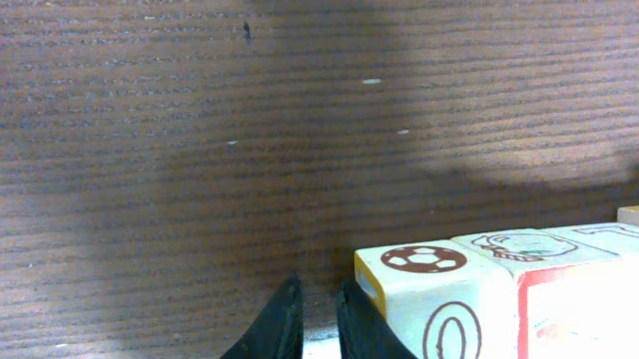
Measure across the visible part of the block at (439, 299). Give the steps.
Actual size ≈ 3.4 cm
Edge pixels: (372, 299), (515, 299)
Size in pixels = 515 − 372 = 143 px
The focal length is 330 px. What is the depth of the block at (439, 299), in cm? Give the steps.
Distance = focal length × actual size ÷ size in pixels = 330 × 3.4 ÷ 143 = 7.8 cm
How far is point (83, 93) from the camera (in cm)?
8.7
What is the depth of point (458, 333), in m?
0.076
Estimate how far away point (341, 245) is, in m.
0.098
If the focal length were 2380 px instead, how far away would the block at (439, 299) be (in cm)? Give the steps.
Distance = focal length × actual size ÷ size in pixels = 2380 × 3.4 ÷ 143 = 56.6 cm
